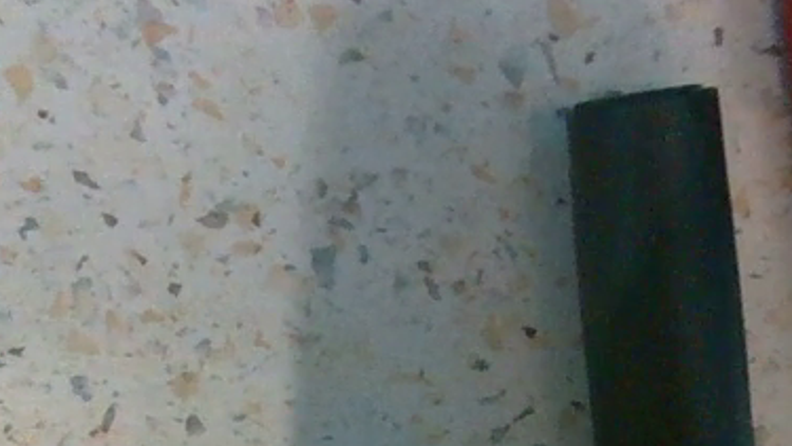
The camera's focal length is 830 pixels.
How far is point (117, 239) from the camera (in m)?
0.08
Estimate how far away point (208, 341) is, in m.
0.09
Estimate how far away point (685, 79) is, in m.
0.08
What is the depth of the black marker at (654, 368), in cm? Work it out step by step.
Actual size ≈ 1.5 cm
Edges: (588, 375), (746, 359)
Size in the image = √((746 - 588)² + (375 - 359)²) = 159 px
Distance = focal length · actual size / size in the image = 830 · 1.5 / 159 = 7.8 cm
